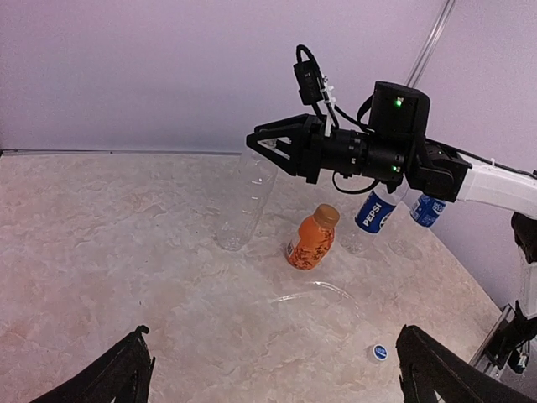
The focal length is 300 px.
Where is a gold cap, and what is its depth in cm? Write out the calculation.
Pixel: (327, 216)
Edge pixels: (316, 209), (337, 223)
Size in pixels = √((337 - 316)² + (223 - 209)²) = 25 px
Actual size ≈ 3.9 cm
Distance from the camera = focal length · actual size / size in pixels = 300 · 3.9 / 25 = 46.8 cm
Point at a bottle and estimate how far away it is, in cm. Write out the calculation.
Pixel: (312, 243)
Edge pixels: (295, 266), (334, 208)
Size in pixels = √((334 - 295)² + (266 - 208)²) = 70 px
Actual size ≈ 12.2 cm
Distance from the camera = focal length · actual size / size in pixels = 300 · 12.2 / 70 = 52.3 cm
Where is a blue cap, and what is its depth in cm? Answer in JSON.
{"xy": [379, 352], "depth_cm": 40.4}
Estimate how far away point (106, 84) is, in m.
0.520
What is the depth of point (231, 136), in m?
0.764
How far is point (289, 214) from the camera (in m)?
0.637
